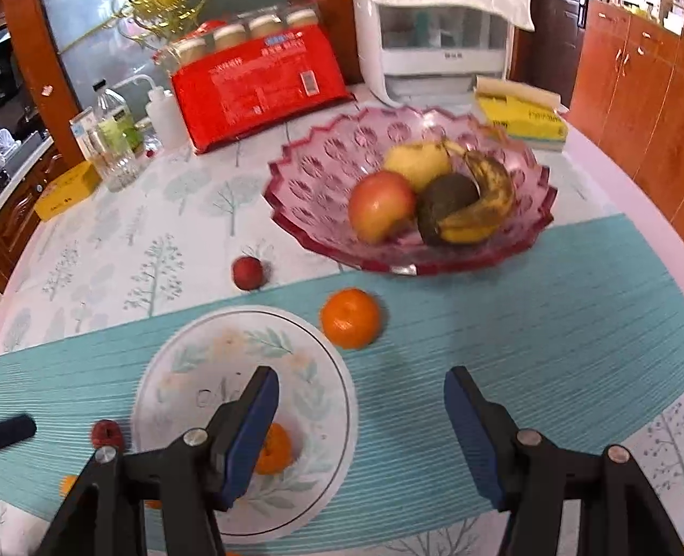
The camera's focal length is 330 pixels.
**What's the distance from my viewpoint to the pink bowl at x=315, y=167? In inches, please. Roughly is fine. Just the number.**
14

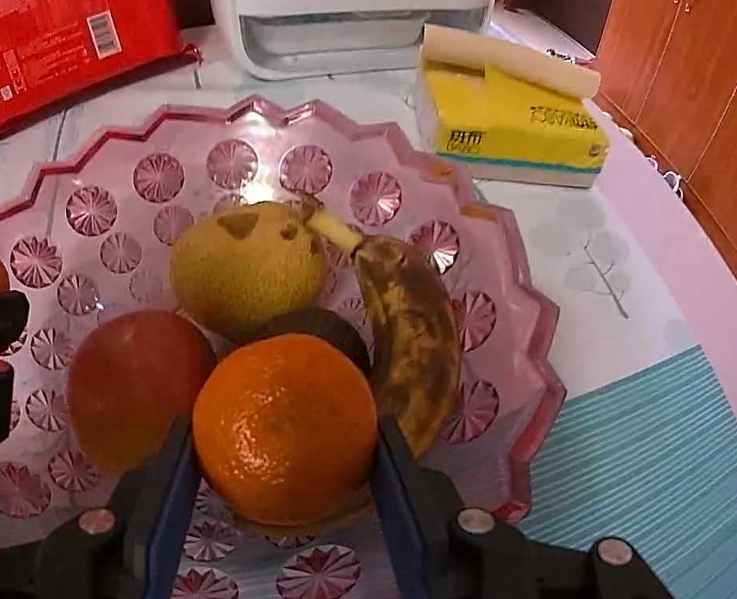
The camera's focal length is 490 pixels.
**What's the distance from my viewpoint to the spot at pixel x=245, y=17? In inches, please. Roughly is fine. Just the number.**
13

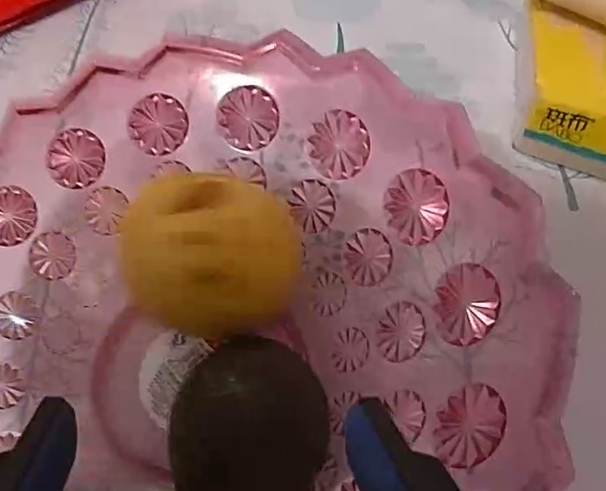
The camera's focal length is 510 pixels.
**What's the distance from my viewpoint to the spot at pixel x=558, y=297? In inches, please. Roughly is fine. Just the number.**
6

